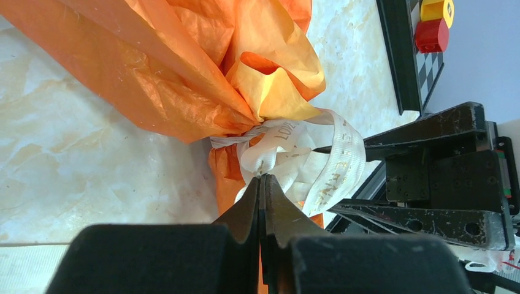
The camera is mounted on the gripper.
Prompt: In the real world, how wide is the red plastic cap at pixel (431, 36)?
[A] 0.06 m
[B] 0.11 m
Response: [A] 0.06 m

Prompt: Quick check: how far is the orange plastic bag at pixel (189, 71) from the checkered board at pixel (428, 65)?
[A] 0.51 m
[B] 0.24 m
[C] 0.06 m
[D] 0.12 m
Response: [A] 0.51 m

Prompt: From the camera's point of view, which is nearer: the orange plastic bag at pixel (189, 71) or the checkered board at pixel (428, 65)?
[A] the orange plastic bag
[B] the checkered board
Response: [A] the orange plastic bag

